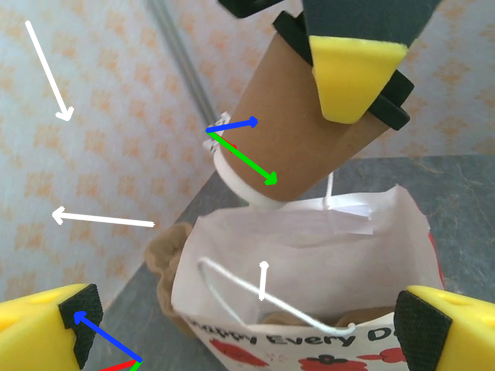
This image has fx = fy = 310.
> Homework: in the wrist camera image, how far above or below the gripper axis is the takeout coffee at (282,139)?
up 2.5 cm
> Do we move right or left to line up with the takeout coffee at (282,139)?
right
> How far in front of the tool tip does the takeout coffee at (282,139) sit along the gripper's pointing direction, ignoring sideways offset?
8.5 cm
